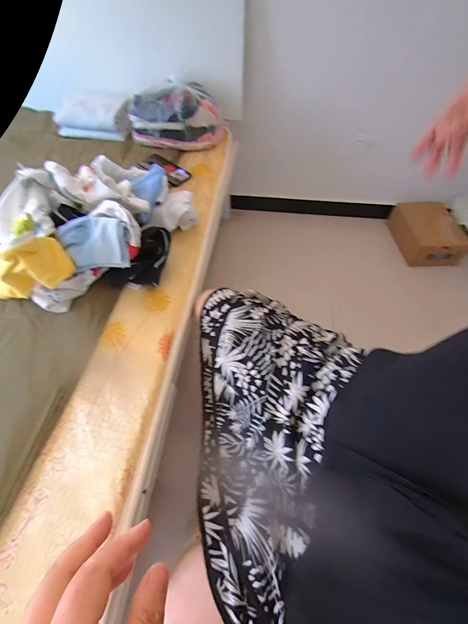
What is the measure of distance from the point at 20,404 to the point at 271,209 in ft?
4.00

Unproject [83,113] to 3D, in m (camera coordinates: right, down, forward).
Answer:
(-0.480, -0.633, 0.897)

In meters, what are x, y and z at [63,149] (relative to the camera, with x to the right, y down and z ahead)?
(-0.563, -0.536, 0.930)

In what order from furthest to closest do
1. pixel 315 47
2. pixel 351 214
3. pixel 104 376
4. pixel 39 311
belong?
1. pixel 351 214
2. pixel 315 47
3. pixel 39 311
4. pixel 104 376

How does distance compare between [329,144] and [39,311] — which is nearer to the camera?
[39,311]

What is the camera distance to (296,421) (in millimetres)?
448

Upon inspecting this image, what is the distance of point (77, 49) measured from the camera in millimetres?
968

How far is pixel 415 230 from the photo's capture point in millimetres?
1093

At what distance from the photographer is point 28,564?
36.9 cm

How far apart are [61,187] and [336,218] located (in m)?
1.12

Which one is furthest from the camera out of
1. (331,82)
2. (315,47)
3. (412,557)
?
(331,82)

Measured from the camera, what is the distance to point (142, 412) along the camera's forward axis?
1.585 feet

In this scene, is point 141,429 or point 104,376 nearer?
point 141,429

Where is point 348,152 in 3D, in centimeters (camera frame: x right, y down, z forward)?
(40.3, -56.3, 99.4)

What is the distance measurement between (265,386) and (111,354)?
30.1cm

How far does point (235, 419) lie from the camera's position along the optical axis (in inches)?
20.42

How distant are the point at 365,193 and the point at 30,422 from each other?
4.436 ft

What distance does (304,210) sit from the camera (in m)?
1.33

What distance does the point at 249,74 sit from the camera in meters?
0.90

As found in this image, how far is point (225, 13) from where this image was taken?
31.29 inches

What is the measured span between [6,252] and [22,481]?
0.36 m

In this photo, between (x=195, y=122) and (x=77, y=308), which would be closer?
(x=77, y=308)

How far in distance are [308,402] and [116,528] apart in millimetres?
326
